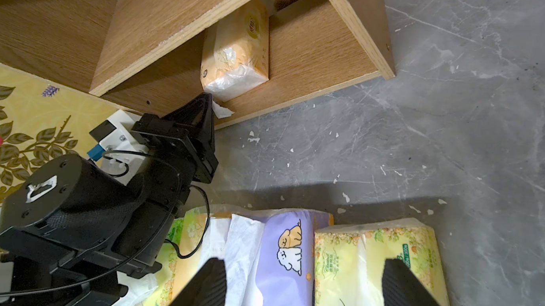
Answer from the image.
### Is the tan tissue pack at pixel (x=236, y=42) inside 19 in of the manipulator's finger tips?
Yes

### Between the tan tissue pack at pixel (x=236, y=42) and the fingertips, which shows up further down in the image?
The fingertips

